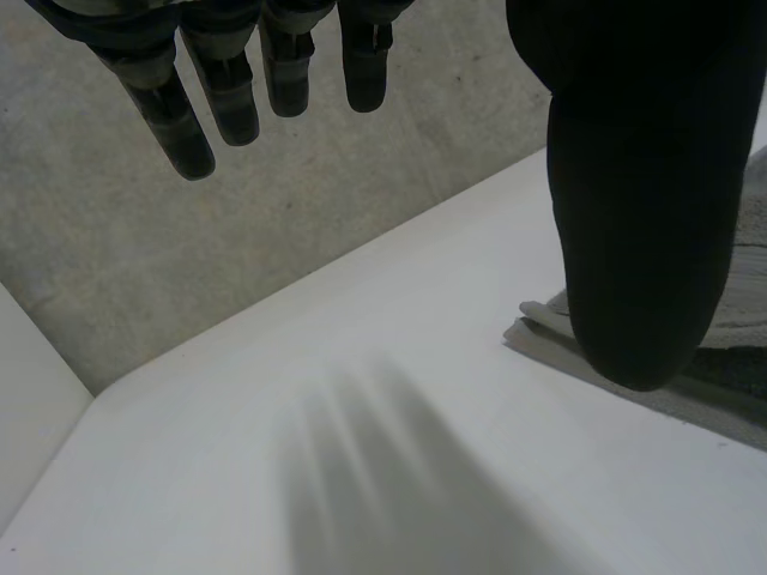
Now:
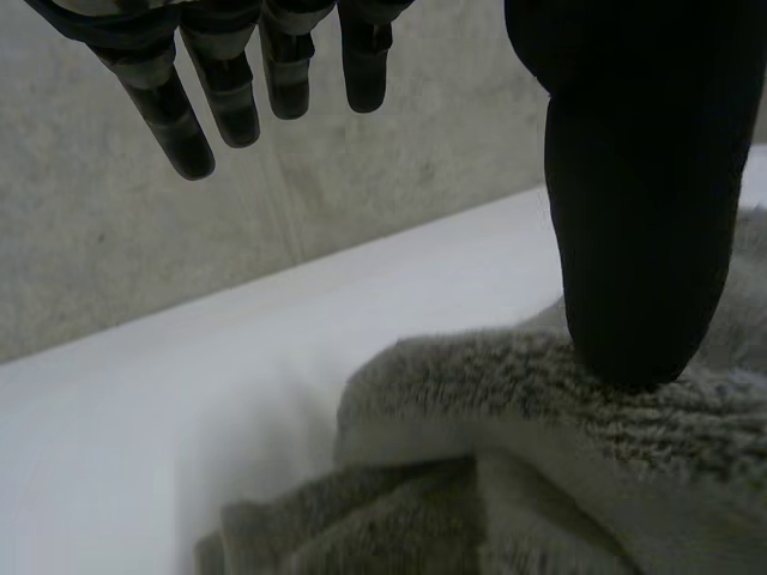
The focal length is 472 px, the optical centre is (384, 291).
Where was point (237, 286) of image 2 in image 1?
[394, 229]
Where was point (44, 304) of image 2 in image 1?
[258, 263]
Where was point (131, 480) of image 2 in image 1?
[413, 336]
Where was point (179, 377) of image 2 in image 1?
[397, 286]
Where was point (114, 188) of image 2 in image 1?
[292, 163]
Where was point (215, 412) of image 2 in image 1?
[444, 296]
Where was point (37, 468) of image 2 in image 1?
[335, 347]
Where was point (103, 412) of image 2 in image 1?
[354, 314]
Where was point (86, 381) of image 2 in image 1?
[321, 304]
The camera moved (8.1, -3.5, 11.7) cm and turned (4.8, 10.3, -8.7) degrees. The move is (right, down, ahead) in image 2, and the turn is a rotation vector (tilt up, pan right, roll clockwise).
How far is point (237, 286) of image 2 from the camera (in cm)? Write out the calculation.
Match in image 1: (394, 229)
Lens distortion: small
Without the rotation = (394, 229) rotated by (-4.8, -10.3, 8.7) degrees = (315, 264)
Parallax in x = 315 - 237 = 78 px
Pixels from centre = 315 - 384 = -69 px
Depth = (focal length × move right - pixels from centre × move ahead) / parallax = (472 × 8.1 - (-69) × 11.7) / 78 = (3823.2 - (-807.3)) / 78 = 4630.5 / 78 = 59.4 cm
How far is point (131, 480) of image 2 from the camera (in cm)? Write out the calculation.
Match in image 1: (413, 336)
Lens distortion: small
Without the rotation = (413, 336) rotated by (-4.8, -10.3, 8.7) degrees = (318, 374)
Parallax in x = 318 - 131 = 187 px
Pixels from centre = 318 - 384 = -66 px
Depth = (focal length × move right - pixels from centre × move ahead) / parallax = (472 × 8.1 - (-66) × 11.7) / 187 = (3823.2 - (-772.2)) / 187 = 4595.4 / 187 = 24.6 cm
